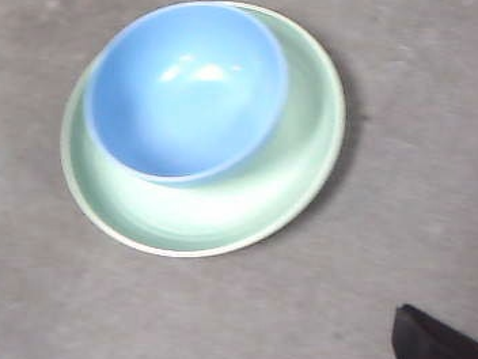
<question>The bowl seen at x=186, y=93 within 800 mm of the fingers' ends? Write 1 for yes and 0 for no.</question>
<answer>1</answer>
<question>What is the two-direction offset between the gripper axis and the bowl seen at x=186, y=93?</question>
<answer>right 14 mm, down 35 mm</answer>
